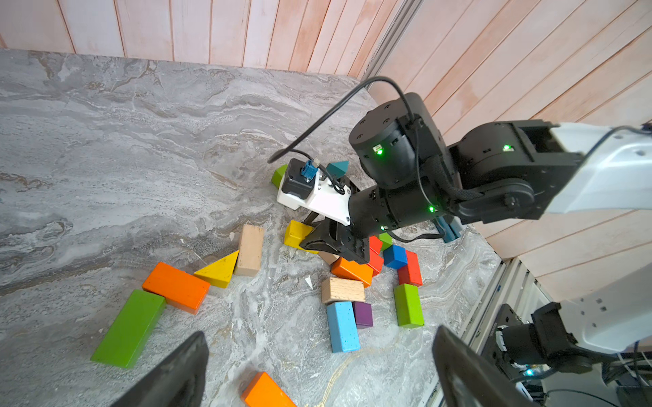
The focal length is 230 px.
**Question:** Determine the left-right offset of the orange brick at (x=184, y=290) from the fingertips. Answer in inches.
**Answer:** 5.8 in left.

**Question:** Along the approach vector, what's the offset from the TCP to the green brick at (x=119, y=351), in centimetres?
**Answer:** 6.6 cm.

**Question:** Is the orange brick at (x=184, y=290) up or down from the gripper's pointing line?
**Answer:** Down.

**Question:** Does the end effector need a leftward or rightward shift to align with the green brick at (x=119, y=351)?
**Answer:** Left.

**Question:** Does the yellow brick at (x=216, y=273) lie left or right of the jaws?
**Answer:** Left.

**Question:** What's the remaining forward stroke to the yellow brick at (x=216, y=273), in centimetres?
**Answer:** 14.5 cm.

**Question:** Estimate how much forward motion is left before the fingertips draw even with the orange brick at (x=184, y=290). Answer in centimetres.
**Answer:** 12.0 cm.

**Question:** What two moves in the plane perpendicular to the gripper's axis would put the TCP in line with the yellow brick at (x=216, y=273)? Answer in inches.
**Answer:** 4.8 in left; 3.8 in down.

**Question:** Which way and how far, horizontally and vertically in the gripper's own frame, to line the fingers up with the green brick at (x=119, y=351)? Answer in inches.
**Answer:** 7.1 in left; 4.4 in down.

